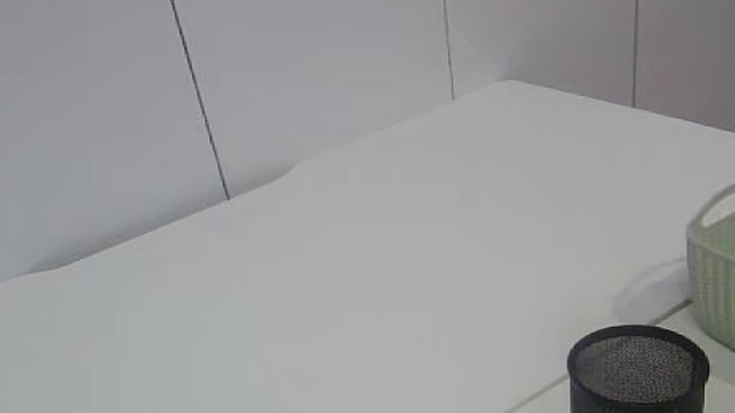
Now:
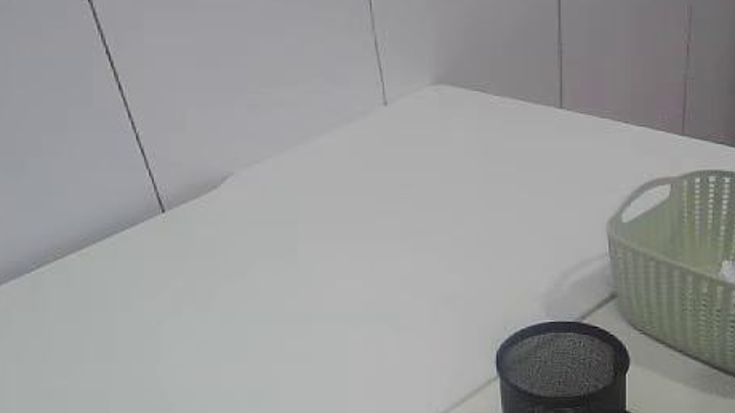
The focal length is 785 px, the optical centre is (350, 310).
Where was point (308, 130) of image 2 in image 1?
[375, 122]
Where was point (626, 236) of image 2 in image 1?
[707, 240]
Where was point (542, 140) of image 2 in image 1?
[616, 139]
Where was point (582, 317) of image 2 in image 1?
[655, 322]
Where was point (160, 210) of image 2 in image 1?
[225, 197]
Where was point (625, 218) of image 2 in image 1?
[705, 222]
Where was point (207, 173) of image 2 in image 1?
[273, 162]
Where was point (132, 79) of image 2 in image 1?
[205, 65]
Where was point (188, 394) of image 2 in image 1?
[248, 380]
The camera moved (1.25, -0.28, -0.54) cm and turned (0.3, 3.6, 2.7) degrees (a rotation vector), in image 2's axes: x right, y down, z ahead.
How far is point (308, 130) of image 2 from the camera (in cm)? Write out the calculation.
Match in image 1: (375, 122)
Lens distortion: small
Corrected for the turn = (375, 122) rotated by (-0.3, -3.6, -2.7) degrees = (317, 126)
Parallax in x = 317 - 308 = 9 px, too small to triangulate
Depth by eye ≈ 116.5 cm
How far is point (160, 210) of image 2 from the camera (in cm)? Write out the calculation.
Match in image 1: (225, 197)
Lens distortion: small
Corrected for the turn = (225, 197) rotated by (-0.3, -3.6, -2.7) degrees = (169, 207)
Parallax in x = 169 - 160 = 9 px, too small to triangulate
Depth by eye ≈ 107.2 cm
